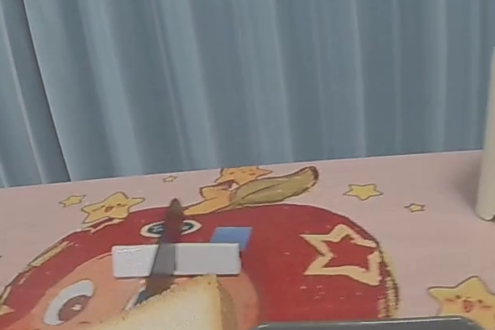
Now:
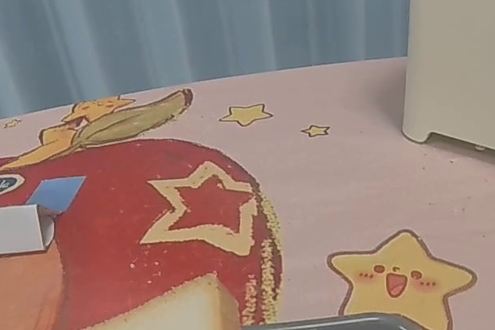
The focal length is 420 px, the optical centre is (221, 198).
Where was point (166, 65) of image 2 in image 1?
[268, 131]
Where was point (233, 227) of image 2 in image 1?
[365, 268]
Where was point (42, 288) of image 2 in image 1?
[242, 298]
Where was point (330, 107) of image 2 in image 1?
[424, 189]
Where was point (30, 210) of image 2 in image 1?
[231, 246]
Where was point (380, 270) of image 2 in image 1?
[459, 297]
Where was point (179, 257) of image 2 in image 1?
[333, 284]
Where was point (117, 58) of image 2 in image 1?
[226, 123]
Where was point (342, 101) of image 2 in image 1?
[432, 185]
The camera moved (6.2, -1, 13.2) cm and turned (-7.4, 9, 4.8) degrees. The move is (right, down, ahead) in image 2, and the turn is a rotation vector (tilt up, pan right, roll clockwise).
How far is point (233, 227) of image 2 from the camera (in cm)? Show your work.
In image 1: (365, 268)
Lens distortion: too large to triangulate
Depth ~ 22.2 cm
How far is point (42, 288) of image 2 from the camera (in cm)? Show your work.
In image 1: (242, 298)
Lens distortion: too large to triangulate
Depth ~ 20.5 cm
